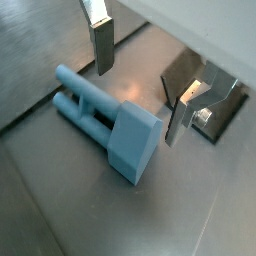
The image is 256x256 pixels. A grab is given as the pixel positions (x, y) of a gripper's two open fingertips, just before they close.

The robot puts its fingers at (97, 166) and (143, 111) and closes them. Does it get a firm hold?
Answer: Yes

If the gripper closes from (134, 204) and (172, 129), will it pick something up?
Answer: No

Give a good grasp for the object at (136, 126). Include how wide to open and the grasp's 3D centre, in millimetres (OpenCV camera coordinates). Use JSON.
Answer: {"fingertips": [[113, 119], [159, 155]], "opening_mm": 66, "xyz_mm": [12, 7, 188]}

